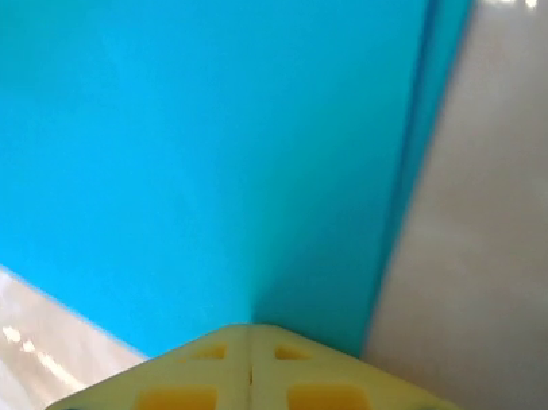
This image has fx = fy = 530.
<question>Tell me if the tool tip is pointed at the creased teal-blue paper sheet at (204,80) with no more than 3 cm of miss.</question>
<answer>No.</answer>
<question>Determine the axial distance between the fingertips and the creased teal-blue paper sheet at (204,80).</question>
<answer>Looks like 12 mm.</answer>
